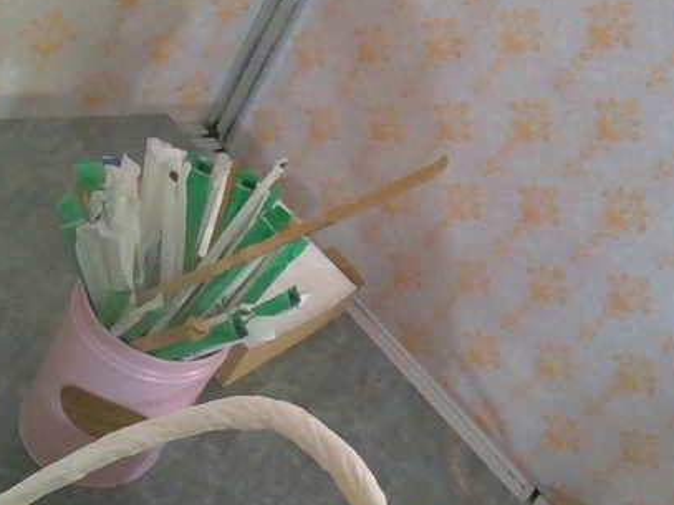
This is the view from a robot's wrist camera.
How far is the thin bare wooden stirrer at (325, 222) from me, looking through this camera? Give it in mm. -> 414 millimetres
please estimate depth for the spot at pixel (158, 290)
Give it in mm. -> 412 millimetres
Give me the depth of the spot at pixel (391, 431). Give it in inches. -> 26.5 inches
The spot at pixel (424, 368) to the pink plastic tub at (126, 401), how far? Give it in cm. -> 51.4 centimetres
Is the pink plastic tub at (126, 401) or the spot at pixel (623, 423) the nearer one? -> the pink plastic tub at (126, 401)
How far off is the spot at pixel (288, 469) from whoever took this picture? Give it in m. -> 0.573 metres
